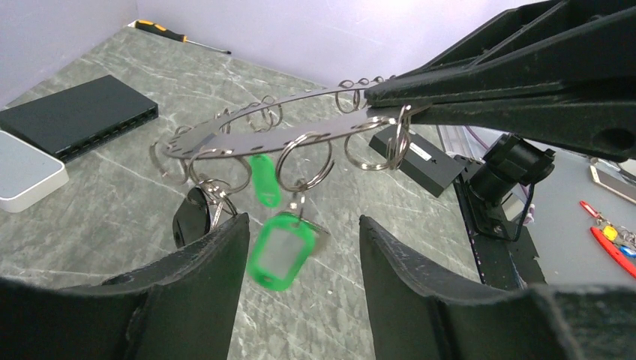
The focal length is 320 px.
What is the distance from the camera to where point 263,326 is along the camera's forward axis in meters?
0.338

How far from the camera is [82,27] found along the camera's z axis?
1.797 feet

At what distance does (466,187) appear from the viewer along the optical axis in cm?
58.6

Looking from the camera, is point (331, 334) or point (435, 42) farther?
point (435, 42)

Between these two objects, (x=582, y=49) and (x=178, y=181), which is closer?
(x=582, y=49)

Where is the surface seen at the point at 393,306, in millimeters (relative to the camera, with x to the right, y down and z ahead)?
(19, 31, 80)

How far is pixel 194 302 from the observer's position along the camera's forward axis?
0.081m

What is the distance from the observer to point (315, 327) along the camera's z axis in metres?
0.352

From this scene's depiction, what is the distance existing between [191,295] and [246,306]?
29.1 centimetres

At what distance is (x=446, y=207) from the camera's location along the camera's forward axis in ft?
1.813

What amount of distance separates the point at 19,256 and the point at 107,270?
0.267 feet

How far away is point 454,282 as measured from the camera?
0.074 m

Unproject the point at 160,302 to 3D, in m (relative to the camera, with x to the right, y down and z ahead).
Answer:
(-0.031, 0.024, 0.064)

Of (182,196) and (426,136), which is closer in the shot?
(182,196)

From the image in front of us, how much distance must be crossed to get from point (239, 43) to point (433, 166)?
50.5cm

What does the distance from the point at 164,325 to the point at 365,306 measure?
353 mm

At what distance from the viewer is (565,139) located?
0.103 meters

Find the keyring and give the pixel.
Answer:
[247, 127]
